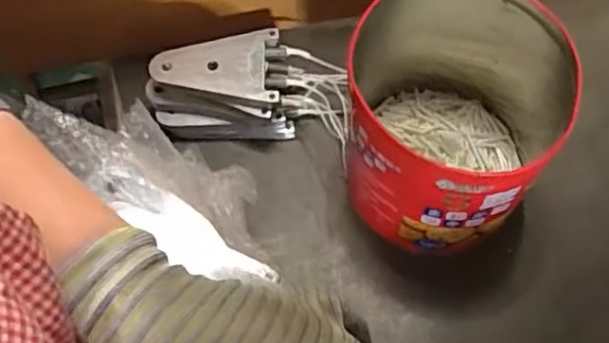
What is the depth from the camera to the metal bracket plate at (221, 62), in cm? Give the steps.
Opposite edges: (148, 68), (266, 68)
Actual size across the view ≈ 9.6 cm
Size in the image = 266 − 148 = 118 px
Focal length ≈ 620 px
Distance = focal length × actual size / size in the image = 620 × 9.6 / 118 = 50.4 cm
